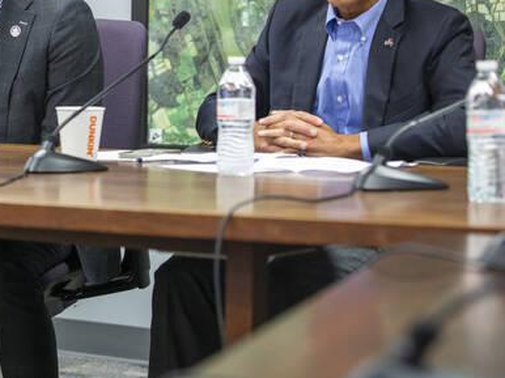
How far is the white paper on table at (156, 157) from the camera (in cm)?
428.9
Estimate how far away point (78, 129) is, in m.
4.225
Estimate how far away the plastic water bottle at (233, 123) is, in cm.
399.1
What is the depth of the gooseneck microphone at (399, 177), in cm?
382.4
